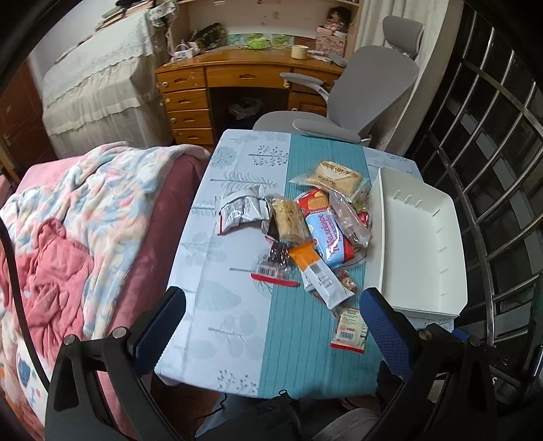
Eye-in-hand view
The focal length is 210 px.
Measured from the camera, the grey office chair located at <356, 95> is 687 millimeters away.
In camera coordinates, the wooden desk located at <240, 77> has a depth of 943 millimeters.
The empty white bin located at <421, 243> appears at a camera distance of 430 millimeters.
In this image, the depth of the surface at <161, 94> is roughly 1102 millimeters.
